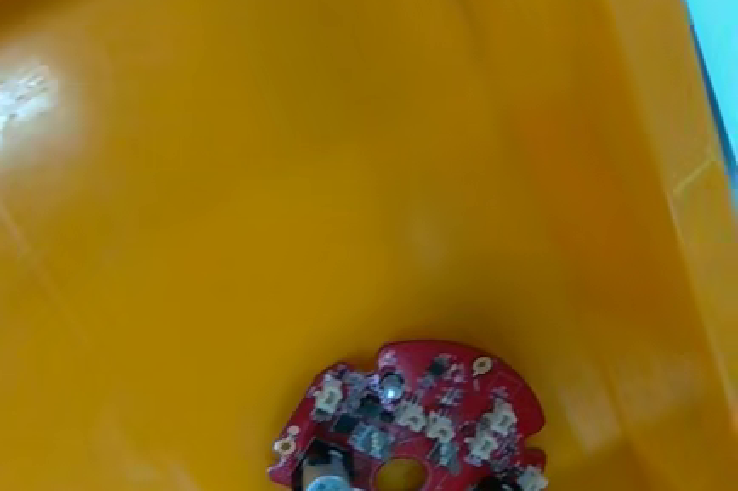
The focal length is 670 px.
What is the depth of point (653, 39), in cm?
14.0
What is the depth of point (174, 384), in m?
0.22
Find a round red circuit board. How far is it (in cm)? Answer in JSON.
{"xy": [461, 417], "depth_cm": 22.2}
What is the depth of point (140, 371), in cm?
21.6
